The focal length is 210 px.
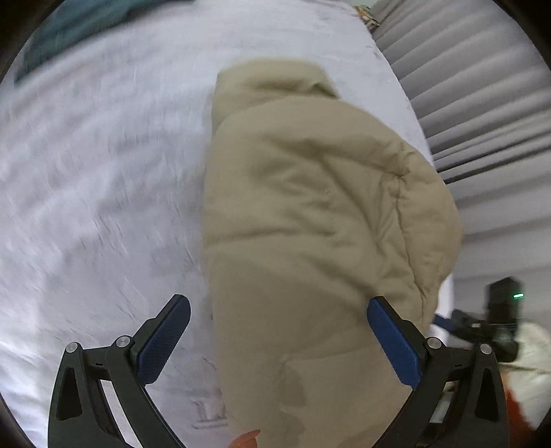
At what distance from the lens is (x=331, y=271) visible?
4.90 inches

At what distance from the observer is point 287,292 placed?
0.383 feet

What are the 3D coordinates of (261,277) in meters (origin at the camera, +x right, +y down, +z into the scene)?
(-0.008, 0.022, 0.117)

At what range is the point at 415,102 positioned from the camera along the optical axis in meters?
0.679

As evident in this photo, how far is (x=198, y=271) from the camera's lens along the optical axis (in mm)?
171

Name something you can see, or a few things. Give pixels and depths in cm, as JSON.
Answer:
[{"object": "lavender bedspread", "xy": [103, 190], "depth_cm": 14.4}]

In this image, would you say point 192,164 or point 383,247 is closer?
point 383,247

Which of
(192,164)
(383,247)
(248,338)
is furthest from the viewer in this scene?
(192,164)

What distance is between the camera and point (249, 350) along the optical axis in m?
0.110

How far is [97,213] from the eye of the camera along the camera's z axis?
0.457 ft

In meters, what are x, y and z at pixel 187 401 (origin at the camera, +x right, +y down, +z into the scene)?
(-0.080, 0.147, 0.138)

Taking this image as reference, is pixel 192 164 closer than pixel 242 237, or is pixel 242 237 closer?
pixel 242 237

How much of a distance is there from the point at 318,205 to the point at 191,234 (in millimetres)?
108

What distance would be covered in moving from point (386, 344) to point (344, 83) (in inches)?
17.82

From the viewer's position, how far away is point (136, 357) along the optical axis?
56 mm

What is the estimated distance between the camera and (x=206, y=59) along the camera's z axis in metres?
0.208

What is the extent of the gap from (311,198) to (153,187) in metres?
0.134

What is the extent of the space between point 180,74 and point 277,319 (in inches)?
11.11
